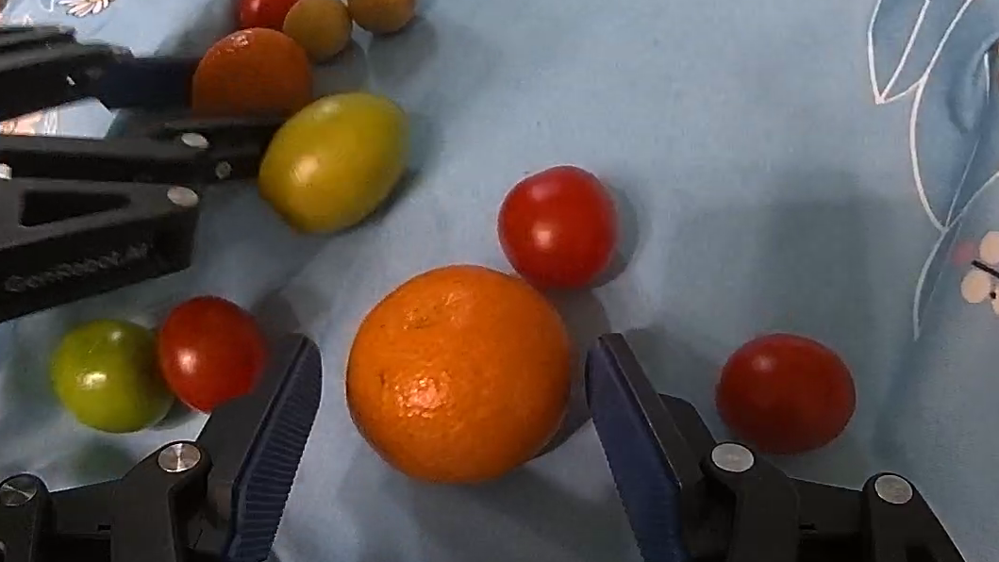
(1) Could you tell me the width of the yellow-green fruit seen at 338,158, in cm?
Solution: 4.5 cm.
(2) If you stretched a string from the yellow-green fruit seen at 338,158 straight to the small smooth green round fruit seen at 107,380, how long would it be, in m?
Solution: 0.088 m.
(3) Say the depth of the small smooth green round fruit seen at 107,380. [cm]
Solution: 13.0 cm.
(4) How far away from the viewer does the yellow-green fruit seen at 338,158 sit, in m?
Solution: 0.153 m.
